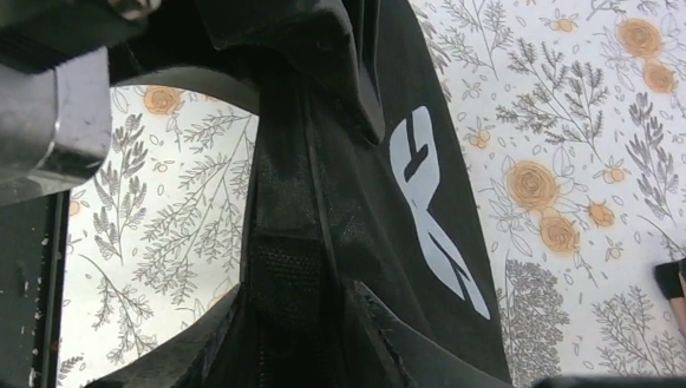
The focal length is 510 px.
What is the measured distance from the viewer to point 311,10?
9.6cm

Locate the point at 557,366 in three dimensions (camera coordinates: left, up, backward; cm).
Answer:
(-14.5, -11.7, -34.9)

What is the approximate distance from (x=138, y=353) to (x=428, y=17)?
345mm

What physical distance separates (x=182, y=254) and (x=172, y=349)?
0.850ft

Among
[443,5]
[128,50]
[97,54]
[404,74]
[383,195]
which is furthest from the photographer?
[443,5]

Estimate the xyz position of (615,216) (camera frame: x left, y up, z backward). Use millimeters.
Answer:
(-204, -18, -398)

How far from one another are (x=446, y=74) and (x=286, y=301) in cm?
33.0

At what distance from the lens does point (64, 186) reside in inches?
2.66

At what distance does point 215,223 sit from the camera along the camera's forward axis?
0.348 meters

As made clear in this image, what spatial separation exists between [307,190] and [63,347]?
25.2 centimetres

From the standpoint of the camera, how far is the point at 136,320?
316mm

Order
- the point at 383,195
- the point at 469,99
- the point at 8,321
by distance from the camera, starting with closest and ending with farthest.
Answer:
the point at 383,195, the point at 8,321, the point at 469,99

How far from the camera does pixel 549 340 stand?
13.95 inches

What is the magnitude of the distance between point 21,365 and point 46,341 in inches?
0.77

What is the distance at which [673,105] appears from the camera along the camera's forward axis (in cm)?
44.5

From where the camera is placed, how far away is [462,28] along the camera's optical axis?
0.442m

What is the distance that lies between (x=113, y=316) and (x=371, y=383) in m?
0.277

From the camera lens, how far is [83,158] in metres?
0.064

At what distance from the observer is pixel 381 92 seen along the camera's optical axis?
201 millimetres

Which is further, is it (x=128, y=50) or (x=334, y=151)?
(x=334, y=151)

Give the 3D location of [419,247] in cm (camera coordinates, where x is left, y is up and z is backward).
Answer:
(-2.9, -2.0, -19.6)

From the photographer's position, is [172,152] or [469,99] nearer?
[172,152]

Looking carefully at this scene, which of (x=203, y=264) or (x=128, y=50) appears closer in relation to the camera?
(x=128, y=50)
